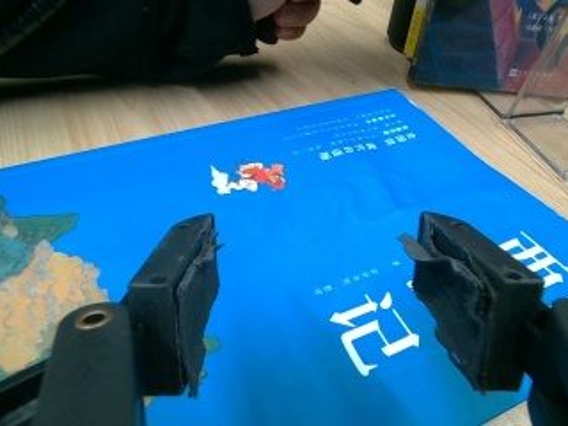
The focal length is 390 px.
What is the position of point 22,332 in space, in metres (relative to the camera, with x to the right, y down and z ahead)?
(-0.086, 0.040, 0.127)

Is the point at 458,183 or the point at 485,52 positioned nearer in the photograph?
the point at 458,183

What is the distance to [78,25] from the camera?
22.6 centimetres

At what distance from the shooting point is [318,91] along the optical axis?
288 mm

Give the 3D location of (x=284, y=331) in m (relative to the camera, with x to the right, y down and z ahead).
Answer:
(0.000, 0.040, 0.130)

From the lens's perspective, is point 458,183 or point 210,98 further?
point 210,98

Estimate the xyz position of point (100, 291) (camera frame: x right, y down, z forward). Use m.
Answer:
(-0.066, 0.028, 0.138)

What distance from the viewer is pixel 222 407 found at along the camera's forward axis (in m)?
0.114

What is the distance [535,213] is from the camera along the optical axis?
165 millimetres

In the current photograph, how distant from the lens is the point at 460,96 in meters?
0.294

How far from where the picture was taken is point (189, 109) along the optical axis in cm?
26.5

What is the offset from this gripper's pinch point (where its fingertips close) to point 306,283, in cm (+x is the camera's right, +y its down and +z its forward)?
(-0.1, 1.9, 3.0)

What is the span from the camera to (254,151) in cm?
19.1

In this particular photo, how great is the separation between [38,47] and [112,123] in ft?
0.193

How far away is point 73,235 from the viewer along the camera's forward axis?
15.2 centimetres

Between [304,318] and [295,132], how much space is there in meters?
0.105

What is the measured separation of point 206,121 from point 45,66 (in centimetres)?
10.5

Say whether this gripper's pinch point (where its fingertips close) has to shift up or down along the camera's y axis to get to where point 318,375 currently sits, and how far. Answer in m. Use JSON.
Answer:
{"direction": "down", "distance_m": 0.044}

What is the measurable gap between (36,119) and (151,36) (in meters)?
0.095

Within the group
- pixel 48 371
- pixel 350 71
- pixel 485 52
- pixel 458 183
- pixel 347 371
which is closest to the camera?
pixel 48 371

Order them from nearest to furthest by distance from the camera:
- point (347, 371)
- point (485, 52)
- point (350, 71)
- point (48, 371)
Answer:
1. point (48, 371)
2. point (347, 371)
3. point (485, 52)
4. point (350, 71)

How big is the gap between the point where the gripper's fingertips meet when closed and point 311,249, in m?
0.041

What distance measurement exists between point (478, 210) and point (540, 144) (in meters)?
0.133

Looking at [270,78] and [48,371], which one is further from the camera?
[270,78]

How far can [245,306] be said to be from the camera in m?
0.136

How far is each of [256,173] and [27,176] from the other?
102 mm

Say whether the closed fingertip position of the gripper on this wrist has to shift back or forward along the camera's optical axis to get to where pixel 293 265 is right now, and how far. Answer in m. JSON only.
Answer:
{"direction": "forward", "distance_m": 0.035}
